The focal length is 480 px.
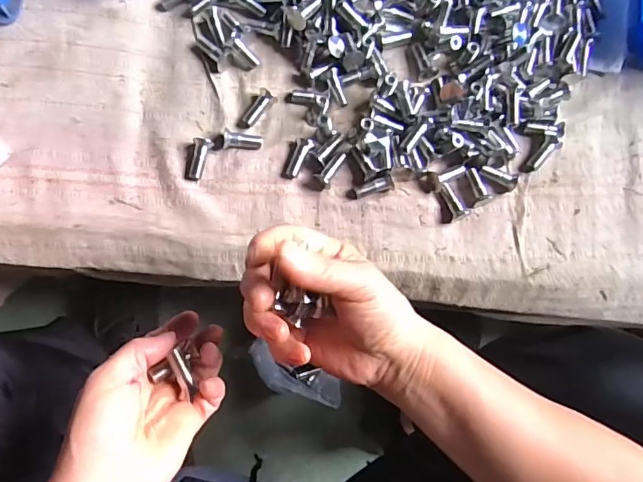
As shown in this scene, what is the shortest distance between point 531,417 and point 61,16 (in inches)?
19.63

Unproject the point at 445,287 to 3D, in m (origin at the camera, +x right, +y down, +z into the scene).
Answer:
(0.116, 0.044, 0.454)

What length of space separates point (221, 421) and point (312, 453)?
0.139 m

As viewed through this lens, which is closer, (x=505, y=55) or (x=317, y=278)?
(x=317, y=278)

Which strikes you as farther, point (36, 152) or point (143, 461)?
point (36, 152)

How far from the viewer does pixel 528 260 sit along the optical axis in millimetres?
451

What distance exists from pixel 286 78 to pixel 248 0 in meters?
0.081

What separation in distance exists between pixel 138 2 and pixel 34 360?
13.67 inches

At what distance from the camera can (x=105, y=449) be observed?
0.256 m

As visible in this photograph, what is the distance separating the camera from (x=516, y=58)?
0.462m

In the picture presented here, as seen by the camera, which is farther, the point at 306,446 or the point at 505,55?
the point at 306,446

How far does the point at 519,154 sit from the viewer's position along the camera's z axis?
465 mm

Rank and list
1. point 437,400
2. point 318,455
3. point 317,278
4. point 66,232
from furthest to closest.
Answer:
point 318,455 > point 66,232 > point 437,400 > point 317,278

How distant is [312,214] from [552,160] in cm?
24.2

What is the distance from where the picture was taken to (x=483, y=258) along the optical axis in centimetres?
44.7

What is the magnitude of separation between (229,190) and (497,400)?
10.74 inches

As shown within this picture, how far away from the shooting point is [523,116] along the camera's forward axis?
0.458 m

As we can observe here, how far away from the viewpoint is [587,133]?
482 mm

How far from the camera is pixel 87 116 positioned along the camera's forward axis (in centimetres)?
42.5

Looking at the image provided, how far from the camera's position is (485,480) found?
0.284 meters

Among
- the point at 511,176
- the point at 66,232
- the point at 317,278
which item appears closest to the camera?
the point at 317,278

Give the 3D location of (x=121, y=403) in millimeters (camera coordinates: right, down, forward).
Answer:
(-117, 95, 273)

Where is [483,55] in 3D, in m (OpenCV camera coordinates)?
(0.152, -0.175, 0.459)
